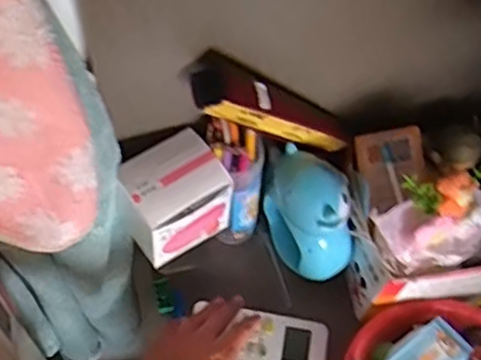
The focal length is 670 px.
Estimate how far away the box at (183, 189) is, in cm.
57.7
